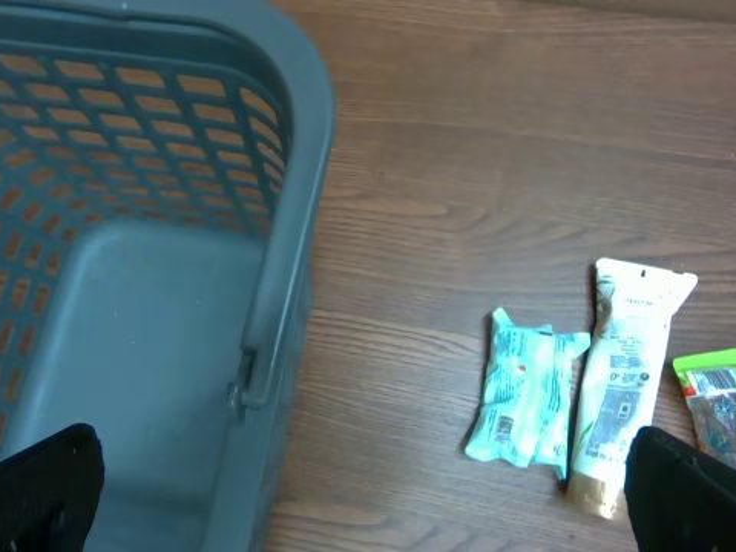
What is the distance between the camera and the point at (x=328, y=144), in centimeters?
Roughly 20.0 cm.

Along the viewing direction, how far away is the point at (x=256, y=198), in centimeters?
Roughly 37.1 cm.

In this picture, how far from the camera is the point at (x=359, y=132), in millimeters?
Roughly 511 mm.

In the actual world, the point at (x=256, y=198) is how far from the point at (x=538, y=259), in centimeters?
Roughly 26.5 cm.

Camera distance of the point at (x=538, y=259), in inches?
Roughly 18.5 in.

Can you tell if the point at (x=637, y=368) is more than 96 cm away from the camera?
No.

